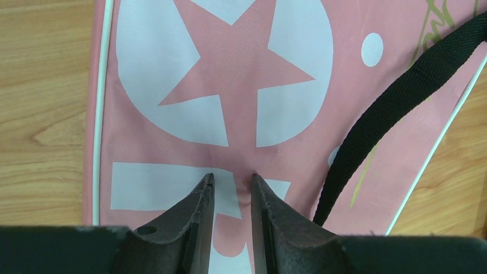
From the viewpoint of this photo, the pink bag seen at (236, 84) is 15.2cm away.
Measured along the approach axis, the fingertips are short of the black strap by 8.9cm.
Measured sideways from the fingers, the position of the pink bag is 0.2cm to the right.
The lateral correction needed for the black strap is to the right.
